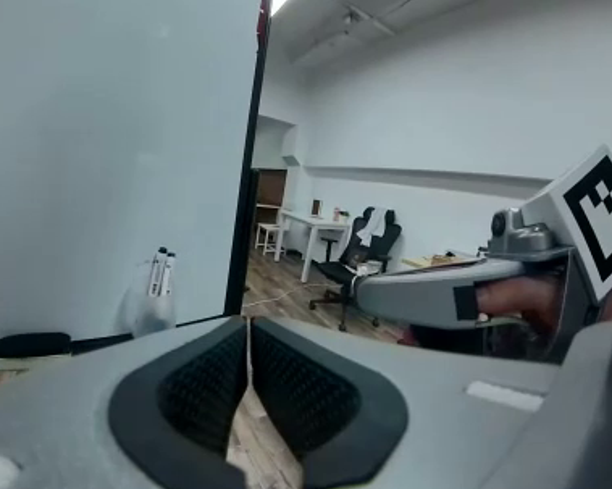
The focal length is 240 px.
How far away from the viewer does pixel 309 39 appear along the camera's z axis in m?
2.680

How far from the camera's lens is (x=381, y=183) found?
2.895m

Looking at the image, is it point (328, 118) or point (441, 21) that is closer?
point (441, 21)

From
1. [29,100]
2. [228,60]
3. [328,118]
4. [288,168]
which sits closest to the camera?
[29,100]

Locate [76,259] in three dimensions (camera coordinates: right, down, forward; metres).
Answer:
(-0.321, 0.036, 0.255)

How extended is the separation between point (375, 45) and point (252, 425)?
12.827 feet

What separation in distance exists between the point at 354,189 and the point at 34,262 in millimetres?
3282

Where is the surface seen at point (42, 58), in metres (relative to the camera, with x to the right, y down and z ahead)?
(-0.321, -0.225, 0.133)

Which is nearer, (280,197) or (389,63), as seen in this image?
(389,63)

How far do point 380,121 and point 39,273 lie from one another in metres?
3.195

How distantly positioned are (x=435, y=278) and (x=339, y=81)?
149.34 inches

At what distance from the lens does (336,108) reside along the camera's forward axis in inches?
126.47

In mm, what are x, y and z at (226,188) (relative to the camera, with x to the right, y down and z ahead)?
(-146, -104, 427)

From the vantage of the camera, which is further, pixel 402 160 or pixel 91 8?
pixel 402 160

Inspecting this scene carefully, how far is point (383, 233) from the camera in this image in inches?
110.65

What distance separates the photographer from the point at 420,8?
72.53 inches

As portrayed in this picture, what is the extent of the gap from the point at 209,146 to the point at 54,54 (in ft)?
0.923

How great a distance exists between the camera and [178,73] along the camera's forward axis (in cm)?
28.6

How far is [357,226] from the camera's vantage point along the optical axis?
3042 mm

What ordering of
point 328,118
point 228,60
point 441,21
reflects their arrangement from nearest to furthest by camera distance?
point 228,60 < point 441,21 < point 328,118

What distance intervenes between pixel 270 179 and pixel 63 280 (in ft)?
12.968

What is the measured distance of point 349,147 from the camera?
3139mm

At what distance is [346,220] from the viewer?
3.365 m
